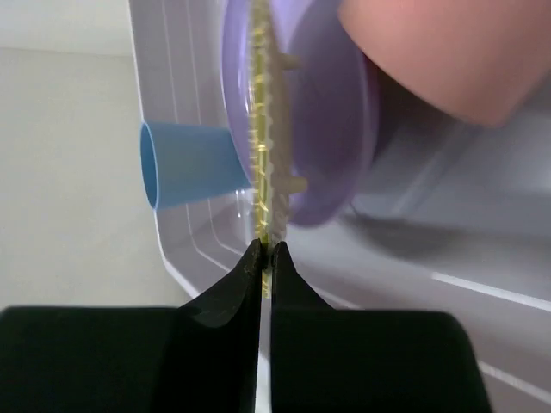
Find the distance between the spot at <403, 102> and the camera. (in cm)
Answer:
Approximately 21.0 cm.
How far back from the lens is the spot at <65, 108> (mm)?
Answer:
Approximately 687 mm.
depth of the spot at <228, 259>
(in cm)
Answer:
Approximately 36.5 cm.
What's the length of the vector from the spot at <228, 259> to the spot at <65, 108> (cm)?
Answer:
Approximately 56.5 cm.
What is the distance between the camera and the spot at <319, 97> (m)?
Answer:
Approximately 0.212 m.
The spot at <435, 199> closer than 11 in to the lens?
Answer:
Yes.
